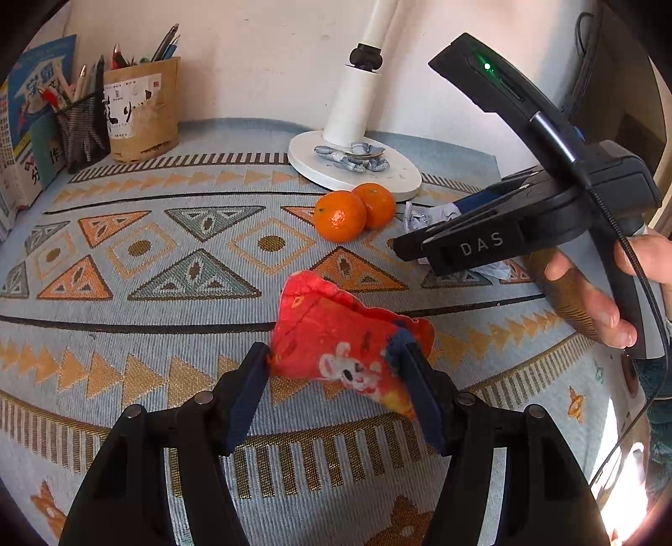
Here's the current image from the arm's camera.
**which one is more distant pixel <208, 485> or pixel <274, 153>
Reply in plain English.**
I think pixel <274, 153>.

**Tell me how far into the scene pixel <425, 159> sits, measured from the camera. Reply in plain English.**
Roughly 0.362 metres.

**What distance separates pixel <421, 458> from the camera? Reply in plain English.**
Roughly 0.107 metres from the viewpoint.

